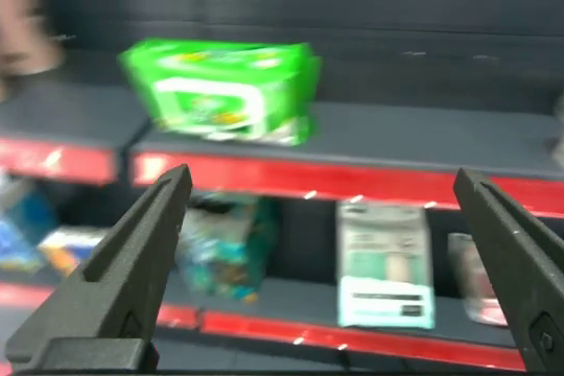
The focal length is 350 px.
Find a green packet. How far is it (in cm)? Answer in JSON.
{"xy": [227, 90], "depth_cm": 35.2}
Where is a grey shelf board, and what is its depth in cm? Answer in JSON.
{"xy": [71, 104], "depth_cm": 46.4}
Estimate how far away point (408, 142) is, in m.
0.410
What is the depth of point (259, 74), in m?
0.339
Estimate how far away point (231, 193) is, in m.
0.633
